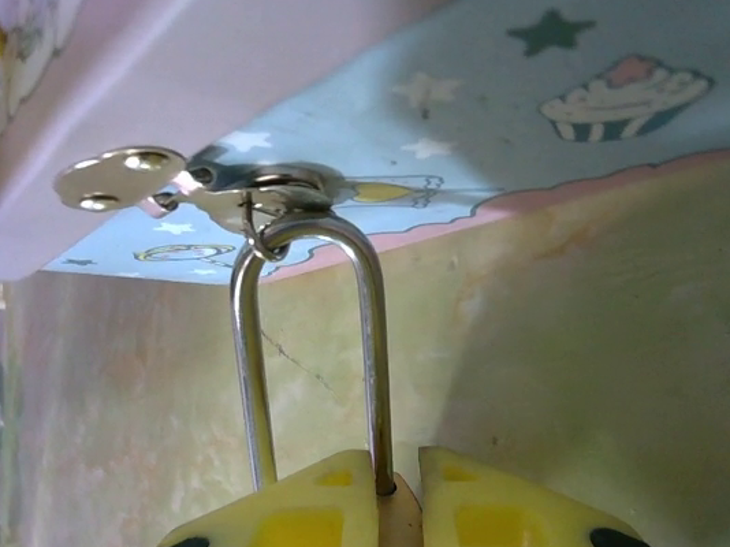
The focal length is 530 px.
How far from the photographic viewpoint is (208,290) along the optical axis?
18.6 centimetres

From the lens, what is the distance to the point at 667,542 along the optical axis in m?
0.08

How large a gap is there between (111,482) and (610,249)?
23.5 cm

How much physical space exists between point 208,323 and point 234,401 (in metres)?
0.03

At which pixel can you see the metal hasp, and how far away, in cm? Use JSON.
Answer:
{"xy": [256, 185], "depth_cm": 7.6}

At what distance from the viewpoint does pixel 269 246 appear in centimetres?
8.1

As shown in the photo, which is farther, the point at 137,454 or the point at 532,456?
the point at 137,454

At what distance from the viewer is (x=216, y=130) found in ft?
0.20

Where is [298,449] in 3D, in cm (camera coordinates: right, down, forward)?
(-1.7, 4.6, 14.2)

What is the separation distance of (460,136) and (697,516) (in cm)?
6.3

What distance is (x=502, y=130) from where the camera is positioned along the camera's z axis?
66 millimetres

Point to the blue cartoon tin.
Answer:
(604, 62)

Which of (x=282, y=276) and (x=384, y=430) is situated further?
(x=282, y=276)

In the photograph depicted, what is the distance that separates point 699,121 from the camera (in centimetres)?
6.4

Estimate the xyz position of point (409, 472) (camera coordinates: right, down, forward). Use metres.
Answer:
(0.007, 0.030, 0.080)

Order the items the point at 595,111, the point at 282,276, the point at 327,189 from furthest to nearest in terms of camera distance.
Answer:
the point at 282,276 → the point at 327,189 → the point at 595,111

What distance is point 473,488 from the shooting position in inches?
2.92

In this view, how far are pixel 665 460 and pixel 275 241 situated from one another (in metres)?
0.07

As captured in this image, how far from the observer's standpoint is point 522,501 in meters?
0.07
